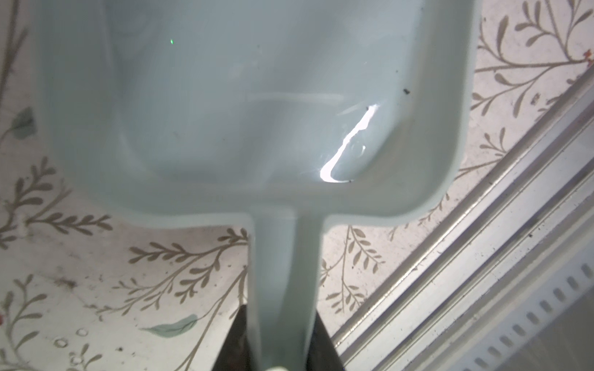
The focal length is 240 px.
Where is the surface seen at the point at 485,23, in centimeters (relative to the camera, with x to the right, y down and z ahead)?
(7.8, -6.4, 10.8)

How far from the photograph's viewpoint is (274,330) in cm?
7.4

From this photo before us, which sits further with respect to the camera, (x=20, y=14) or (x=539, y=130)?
(x=539, y=130)

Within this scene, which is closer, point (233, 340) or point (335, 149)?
point (233, 340)

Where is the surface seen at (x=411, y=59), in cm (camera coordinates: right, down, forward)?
(4.5, -4.7, 10.1)

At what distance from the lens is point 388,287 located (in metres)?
0.149

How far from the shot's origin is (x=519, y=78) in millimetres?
121

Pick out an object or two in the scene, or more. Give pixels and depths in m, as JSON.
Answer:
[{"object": "pale blue-grey plastic dustpan", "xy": [250, 76], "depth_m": 0.089}]

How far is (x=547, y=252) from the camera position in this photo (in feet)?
0.543

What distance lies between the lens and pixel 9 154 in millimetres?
82

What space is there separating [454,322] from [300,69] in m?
0.181

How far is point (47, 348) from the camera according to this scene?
0.370 ft

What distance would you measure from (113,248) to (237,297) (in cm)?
6.3

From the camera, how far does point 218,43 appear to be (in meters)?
0.084

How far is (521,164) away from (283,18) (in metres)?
0.141

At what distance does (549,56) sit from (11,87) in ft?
0.720

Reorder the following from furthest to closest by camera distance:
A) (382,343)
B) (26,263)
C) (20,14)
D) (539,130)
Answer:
(382,343), (539,130), (26,263), (20,14)

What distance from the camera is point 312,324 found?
8.2 centimetres
